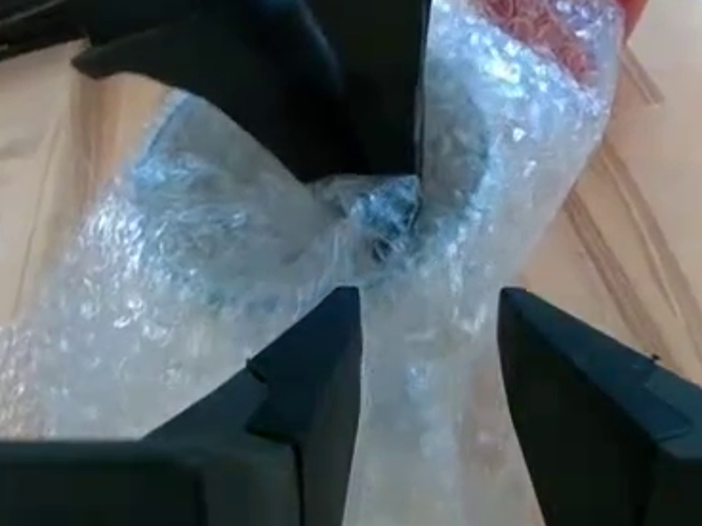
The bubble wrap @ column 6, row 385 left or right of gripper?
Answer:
left
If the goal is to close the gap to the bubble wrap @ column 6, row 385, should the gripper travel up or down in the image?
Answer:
down
